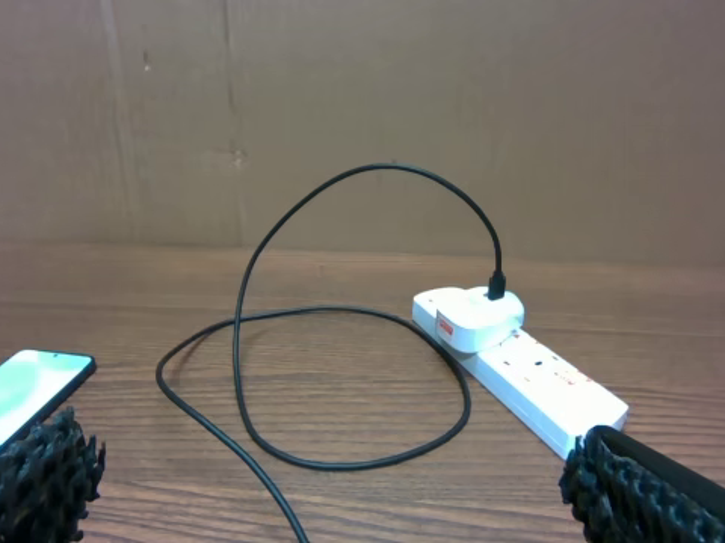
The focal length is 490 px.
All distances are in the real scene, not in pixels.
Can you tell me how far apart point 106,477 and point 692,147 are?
0.66 metres

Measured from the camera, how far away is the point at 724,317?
0.51m

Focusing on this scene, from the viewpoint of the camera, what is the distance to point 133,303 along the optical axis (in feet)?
1.66

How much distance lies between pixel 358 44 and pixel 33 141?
42.3 cm

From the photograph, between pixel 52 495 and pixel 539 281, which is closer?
pixel 52 495

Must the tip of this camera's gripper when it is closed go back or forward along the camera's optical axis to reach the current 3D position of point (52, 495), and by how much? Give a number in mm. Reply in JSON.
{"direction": "back", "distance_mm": 18}

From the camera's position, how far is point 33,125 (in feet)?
1.94

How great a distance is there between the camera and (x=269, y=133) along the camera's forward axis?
1.918 ft

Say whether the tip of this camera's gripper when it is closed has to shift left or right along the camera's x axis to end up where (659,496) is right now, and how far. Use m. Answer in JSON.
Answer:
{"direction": "right", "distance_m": 0.049}

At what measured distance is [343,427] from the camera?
35.2 centimetres

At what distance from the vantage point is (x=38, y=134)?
1.952 ft

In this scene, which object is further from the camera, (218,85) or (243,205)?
(243,205)

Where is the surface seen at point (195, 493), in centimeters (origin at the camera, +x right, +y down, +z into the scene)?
(-10.3, 13.7, 29.8)

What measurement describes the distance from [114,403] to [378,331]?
232 mm

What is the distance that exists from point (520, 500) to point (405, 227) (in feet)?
1.25

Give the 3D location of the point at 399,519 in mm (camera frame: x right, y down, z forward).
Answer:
(21, 145, 287)

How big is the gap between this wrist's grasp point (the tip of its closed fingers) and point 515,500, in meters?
0.25

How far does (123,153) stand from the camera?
1.971 ft

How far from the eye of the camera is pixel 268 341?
1.468 ft

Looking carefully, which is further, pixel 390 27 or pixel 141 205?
pixel 141 205

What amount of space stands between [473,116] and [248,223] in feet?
1.00

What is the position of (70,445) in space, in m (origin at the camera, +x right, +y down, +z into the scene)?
(-0.050, 0.030, 0.082)

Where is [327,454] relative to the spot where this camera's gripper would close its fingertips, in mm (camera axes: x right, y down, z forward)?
(-20, 89, 235)

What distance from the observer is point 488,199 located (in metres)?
0.61

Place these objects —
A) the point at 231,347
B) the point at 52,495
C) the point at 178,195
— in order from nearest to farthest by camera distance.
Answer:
1. the point at 52,495
2. the point at 231,347
3. the point at 178,195

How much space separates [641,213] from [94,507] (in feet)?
2.06

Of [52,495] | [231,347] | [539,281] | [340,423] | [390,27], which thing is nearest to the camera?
[52,495]
